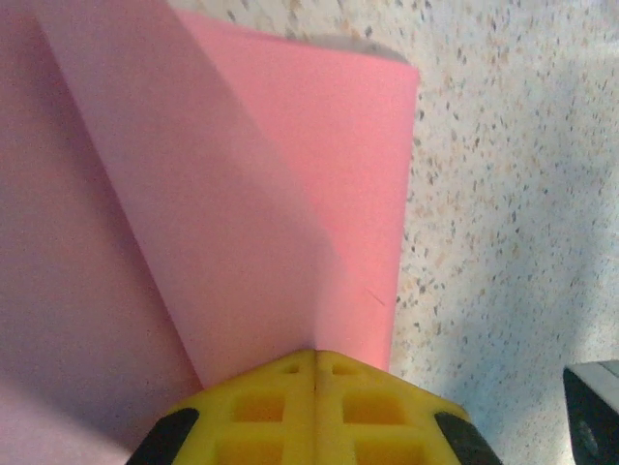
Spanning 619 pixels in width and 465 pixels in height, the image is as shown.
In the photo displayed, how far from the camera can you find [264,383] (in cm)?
7.3

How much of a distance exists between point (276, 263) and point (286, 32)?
4.6 cm

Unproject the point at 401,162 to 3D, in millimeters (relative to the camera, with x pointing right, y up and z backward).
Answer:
(24, 18, -98)

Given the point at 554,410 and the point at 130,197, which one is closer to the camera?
the point at 130,197

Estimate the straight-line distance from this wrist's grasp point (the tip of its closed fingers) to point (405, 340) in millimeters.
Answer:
39

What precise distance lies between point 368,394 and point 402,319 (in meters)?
0.048

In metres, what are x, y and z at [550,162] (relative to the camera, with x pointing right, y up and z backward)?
(0.103, 0.030, -0.159)

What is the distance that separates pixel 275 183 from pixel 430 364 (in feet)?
0.306

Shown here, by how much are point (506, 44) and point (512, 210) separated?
60 mm

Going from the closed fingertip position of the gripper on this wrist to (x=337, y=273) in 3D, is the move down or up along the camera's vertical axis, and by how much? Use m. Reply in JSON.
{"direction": "up", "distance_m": 0.024}

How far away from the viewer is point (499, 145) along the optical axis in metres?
0.130

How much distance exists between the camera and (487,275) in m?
0.144

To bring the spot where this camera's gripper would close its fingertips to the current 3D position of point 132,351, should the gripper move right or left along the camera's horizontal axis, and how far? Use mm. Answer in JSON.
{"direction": "left", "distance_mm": 33}

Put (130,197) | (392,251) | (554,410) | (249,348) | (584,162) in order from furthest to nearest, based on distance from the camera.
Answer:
(554,410) → (584,162) → (392,251) → (249,348) → (130,197)

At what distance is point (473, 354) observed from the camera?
0.150 meters

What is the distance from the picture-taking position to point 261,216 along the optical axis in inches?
2.99

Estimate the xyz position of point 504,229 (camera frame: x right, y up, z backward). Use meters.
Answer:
(0.075, 0.001, -0.145)

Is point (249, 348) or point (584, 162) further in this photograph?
point (584, 162)

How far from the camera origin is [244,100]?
0.223 feet

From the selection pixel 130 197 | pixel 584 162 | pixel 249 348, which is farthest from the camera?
pixel 584 162

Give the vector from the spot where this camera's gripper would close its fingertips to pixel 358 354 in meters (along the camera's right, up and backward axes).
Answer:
(0.012, 0.000, -0.011)

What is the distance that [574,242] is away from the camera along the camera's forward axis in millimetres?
198

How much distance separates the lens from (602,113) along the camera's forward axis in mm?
184

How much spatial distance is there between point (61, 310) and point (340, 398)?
0.049 meters

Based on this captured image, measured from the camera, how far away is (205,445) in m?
0.055

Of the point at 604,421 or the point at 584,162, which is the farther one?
the point at 584,162
